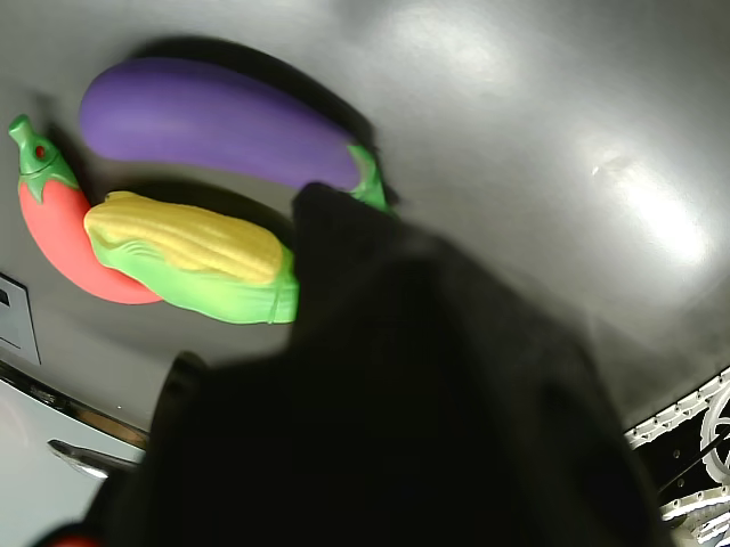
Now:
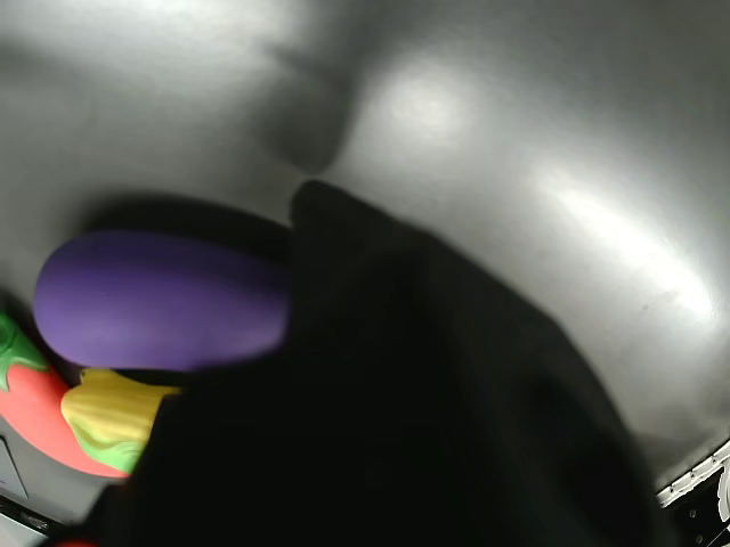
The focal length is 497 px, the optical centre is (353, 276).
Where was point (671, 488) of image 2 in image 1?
[655, 419]
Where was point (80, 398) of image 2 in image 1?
[101, 209]
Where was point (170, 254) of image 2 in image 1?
[189, 68]
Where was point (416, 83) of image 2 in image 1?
out of view
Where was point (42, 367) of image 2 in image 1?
[74, 186]
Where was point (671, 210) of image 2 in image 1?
[608, 75]
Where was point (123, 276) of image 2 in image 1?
[152, 80]
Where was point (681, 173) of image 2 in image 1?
[613, 43]
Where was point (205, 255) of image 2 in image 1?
[215, 70]
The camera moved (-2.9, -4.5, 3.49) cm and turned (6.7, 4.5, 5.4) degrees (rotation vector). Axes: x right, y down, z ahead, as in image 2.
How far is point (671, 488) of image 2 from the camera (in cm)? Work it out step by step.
Same point in image 1: (655, 419)
Lens distortion: too large to triangulate
Depth by eye: about 31.9 cm
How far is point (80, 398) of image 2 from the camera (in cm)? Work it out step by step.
Same point in image 1: (101, 209)
Lens distortion: too large to triangulate
Depth by eye: about 16.7 cm
